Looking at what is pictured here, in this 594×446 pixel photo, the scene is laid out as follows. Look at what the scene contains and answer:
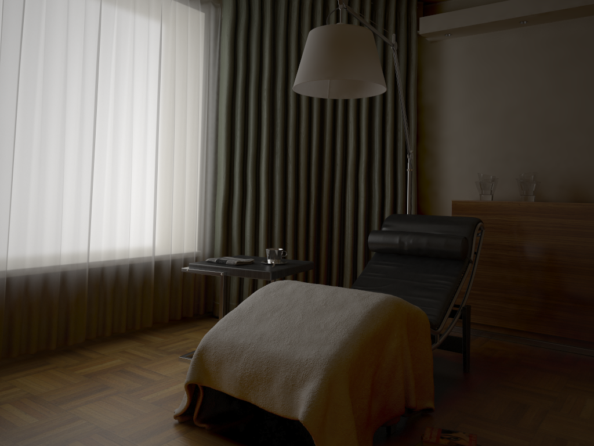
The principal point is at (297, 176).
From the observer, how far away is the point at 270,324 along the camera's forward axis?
6.33ft

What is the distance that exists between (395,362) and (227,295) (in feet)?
6.62

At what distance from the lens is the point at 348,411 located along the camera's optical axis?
1.63m

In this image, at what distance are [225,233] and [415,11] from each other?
224 centimetres

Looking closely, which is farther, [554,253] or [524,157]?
[524,157]

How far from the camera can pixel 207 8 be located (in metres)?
3.74

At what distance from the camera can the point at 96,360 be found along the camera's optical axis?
2710 mm

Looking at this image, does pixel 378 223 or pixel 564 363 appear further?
pixel 378 223

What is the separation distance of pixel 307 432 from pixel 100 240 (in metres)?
1.72

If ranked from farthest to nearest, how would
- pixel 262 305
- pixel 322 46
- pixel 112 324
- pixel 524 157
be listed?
1. pixel 524 157
2. pixel 112 324
3. pixel 322 46
4. pixel 262 305

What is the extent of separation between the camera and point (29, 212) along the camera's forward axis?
269 cm

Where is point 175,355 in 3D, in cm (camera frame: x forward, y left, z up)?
(283, 67, -99)

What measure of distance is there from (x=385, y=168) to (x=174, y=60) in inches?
68.0

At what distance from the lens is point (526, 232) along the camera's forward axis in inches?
128

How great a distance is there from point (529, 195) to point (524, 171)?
0.38 metres

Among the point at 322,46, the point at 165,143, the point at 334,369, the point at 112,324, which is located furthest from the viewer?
the point at 165,143

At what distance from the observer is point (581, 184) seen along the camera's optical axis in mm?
3464

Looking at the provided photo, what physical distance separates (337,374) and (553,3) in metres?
2.96

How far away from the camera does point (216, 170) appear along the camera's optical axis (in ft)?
12.4

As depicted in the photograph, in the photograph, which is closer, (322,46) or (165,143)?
(322,46)

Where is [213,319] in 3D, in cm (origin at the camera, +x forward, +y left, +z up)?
(366, 60, -102)

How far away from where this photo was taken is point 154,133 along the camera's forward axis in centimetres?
332

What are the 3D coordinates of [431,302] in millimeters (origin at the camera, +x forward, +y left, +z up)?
(2568, -676, -628)
